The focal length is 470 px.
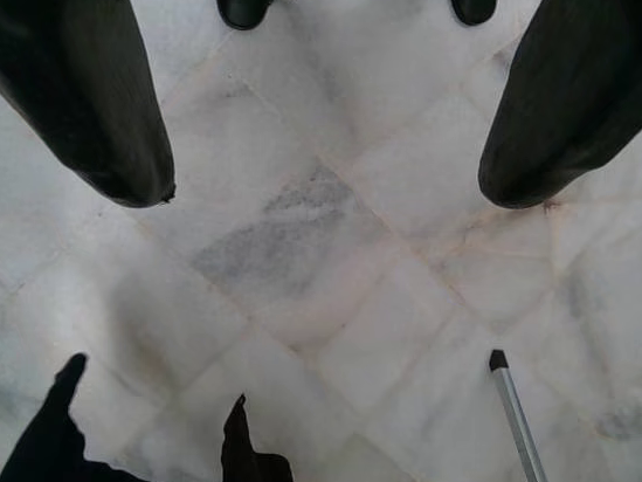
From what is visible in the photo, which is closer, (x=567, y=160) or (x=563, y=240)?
(x=567, y=160)

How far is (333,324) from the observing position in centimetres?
74.5

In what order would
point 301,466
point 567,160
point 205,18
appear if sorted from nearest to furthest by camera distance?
point 567,160 < point 205,18 < point 301,466

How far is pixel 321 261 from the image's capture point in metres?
0.718

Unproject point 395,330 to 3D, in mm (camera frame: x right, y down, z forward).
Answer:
(123, 148, 770)

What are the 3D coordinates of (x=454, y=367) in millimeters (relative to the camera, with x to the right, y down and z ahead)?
(231, 221, 810)

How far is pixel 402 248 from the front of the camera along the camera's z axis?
0.741 meters

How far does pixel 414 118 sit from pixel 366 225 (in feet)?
0.576

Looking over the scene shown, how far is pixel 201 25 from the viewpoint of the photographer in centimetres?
61.2

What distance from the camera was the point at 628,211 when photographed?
82.7 cm

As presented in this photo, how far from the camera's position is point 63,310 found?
25.98 inches

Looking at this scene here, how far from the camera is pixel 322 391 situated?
768mm

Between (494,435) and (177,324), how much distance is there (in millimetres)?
607

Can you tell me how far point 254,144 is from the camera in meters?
0.662

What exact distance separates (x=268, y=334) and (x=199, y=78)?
387 mm

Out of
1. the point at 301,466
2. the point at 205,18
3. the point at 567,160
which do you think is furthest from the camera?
the point at 301,466

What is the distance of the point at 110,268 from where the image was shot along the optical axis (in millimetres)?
660

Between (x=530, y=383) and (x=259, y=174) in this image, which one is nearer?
(x=259, y=174)

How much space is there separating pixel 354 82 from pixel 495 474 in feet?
2.481

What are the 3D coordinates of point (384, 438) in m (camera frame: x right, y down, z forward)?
(0.110, 0.345, 0.815)

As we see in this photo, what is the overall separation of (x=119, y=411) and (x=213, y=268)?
265 millimetres

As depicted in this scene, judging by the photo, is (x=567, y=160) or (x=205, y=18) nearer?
(x=567, y=160)

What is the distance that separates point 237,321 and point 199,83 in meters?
0.349
